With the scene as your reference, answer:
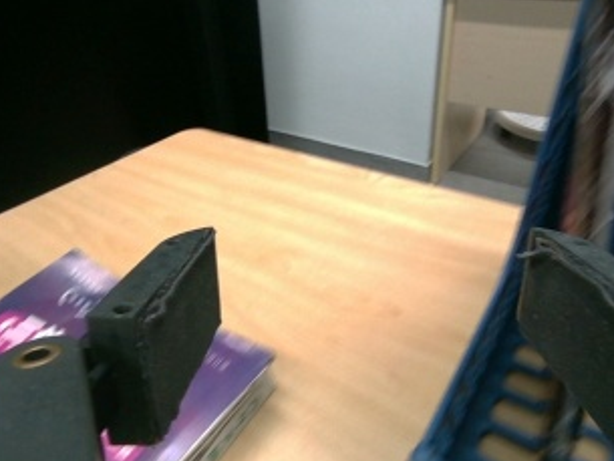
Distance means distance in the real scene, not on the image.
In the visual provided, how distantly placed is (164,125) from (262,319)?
159.1 centimetres

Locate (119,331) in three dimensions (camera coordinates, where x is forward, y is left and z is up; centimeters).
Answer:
(6.6, 2.7, -1.5)

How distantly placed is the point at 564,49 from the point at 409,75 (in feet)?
1.544

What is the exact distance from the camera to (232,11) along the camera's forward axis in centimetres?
142.8

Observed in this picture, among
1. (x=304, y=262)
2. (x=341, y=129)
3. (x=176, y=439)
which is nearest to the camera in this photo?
(x=176, y=439)

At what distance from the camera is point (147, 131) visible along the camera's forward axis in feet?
5.558

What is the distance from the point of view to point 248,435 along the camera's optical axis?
0.800ft

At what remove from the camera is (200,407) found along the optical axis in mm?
231

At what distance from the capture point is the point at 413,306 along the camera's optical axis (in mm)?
312

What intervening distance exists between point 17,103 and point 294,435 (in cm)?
141.9

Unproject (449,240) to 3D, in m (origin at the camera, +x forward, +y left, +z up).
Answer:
(0.375, -0.125, -0.009)

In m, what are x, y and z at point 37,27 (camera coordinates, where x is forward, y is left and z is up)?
(1.260, 0.756, 0.573)

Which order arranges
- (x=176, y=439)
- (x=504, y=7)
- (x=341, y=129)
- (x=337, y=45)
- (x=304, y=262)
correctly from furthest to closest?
(x=341, y=129), (x=337, y=45), (x=504, y=7), (x=304, y=262), (x=176, y=439)

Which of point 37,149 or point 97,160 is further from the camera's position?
point 97,160

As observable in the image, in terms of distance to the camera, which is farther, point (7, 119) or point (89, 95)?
point (89, 95)

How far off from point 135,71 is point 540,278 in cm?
170.1

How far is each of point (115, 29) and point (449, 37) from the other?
3.524 ft

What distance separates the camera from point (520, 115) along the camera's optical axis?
5.591 ft

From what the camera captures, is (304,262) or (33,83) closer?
(304,262)

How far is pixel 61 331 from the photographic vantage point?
0.279 metres

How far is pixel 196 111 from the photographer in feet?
5.849

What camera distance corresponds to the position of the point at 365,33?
1.467 metres

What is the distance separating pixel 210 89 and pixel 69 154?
1.682 feet
